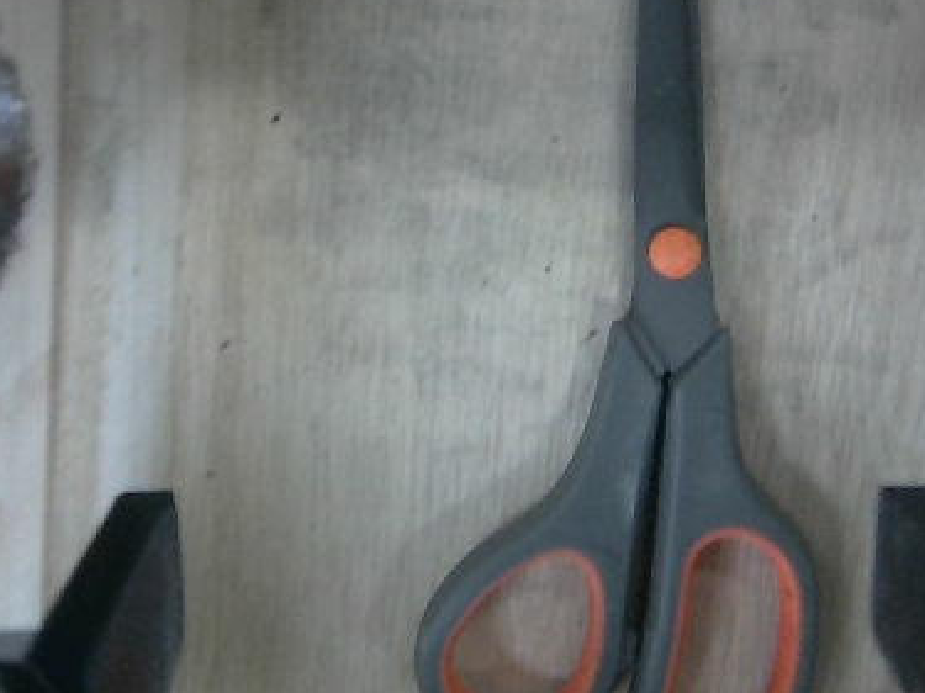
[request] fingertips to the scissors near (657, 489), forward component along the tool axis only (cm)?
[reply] 5.6
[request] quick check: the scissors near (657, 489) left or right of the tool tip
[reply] right
